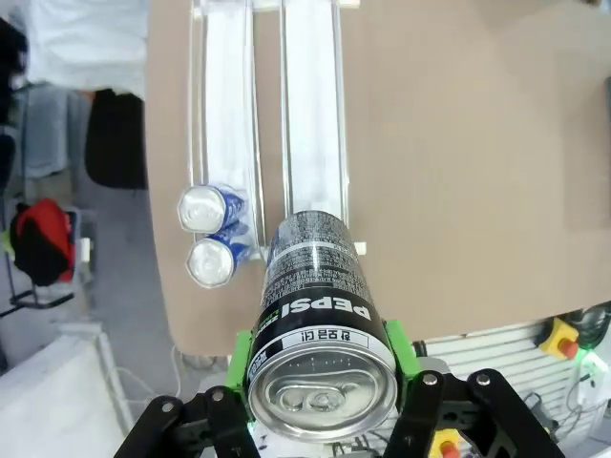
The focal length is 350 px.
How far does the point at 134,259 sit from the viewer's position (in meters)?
1.42

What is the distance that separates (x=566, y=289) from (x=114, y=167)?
120.4 cm

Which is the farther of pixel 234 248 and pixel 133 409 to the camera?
pixel 133 409

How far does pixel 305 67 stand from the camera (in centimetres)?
44.1

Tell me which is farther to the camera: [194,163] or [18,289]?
[18,289]

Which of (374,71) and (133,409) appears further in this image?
(133,409)

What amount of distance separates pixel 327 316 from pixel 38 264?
61.94 inches

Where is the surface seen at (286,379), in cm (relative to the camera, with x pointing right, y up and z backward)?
(-0.6, -4.7, -10.7)

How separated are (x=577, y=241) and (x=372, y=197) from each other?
1.264ft

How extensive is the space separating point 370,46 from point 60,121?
1.39m

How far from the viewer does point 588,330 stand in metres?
0.62

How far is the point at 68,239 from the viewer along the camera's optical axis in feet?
4.06

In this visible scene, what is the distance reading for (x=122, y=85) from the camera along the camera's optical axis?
33.86 inches

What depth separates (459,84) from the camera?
44.3 centimetres

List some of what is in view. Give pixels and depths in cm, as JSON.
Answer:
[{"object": "black Pepsi can", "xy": [315, 287], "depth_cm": 13.4}, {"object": "dispenser", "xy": [311, 123], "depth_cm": 45.3}]

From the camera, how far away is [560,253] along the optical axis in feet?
1.57

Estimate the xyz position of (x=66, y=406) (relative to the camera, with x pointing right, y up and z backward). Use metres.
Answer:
(-1.050, -0.756, -1.125)

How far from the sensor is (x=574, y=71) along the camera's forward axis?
16.75 inches
